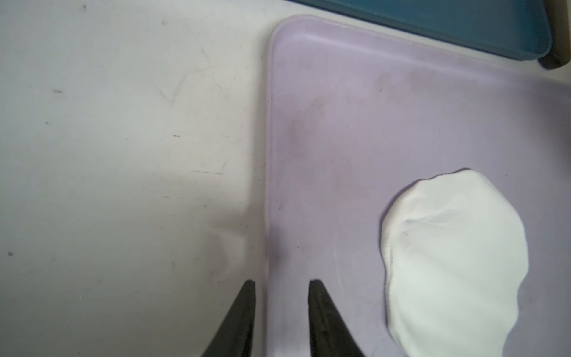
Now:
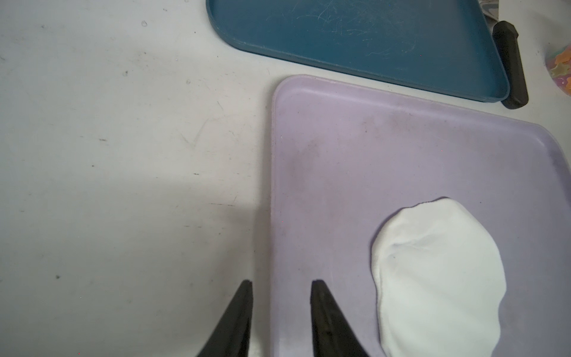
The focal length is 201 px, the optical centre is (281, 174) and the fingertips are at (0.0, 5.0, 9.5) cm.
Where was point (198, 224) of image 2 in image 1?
[180, 194]
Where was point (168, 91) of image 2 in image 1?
[139, 32]
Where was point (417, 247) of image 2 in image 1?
[433, 223]
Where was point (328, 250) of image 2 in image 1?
[332, 226]
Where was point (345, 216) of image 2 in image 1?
[352, 188]
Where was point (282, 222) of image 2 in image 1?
[279, 194]
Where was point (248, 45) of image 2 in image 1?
out of view
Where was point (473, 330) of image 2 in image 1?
[489, 313]
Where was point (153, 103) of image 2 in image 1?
[121, 47]
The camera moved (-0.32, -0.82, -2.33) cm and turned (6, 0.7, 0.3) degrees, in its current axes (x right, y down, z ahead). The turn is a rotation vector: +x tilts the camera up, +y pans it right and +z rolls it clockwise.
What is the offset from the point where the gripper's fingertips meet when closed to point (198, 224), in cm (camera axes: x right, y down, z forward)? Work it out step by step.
Match in image 1: (180, 194)
Lens distortion: small
Without the rotation = (180, 194) rotated by (-6, -0.7, -0.3) degrees = (175, 216)
Parallax in x = 175 − 198 = -23 px
Pixels from centre = 175 − 281 = -106 px
Depth = (focal length × move right − pixels from centre × move ahead) / parallax = (201 × (-0.32) − (-106) × (-2.33)) / (-23) = (-64.32 − 246.98) / (-23) = -311.3 / (-23) = 13.5 cm
Right of the camera ≈ -5.6 cm
Down from the camera ≈ 3.1 cm
From the fingertips = (right, down, depth) − fingertips = (-5.6, 3.1, 13.5) − (0.0, 5.0, 9.5) = (-5.6, -1.9, 4.0) cm
Would the fingertips close on that exact spot? no
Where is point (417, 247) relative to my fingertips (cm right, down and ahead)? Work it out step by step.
Match in image 1: (433, 223)
Lens distortion: small
Without the rotation = (433, 223) rotated by (-6, -0.7, -0.3) degrees = (434, 245)
Parallax in x = 434 − 417 = 17 px
Pixels from centre = 434 − 281 = 153 px
Depth = (focal length × move right − pixels from centre × move ahead) / parallax = (201 × (-0.32) − 153 × (-2.33)) / 17 = (-64.32 − (-356.49)) / 17 = 292.17 / 17 = 17.2 cm
Right of the camera ≈ 11.7 cm
Down from the camera ≈ 5.9 cm
From the fingertips = (right, down, depth) − fingertips = (11.7, 5.9, 17.2) − (0.0, 5.0, 9.5) = (11.7, 0.9, 7.7) cm
Would the fingertips close on that exact spot? no
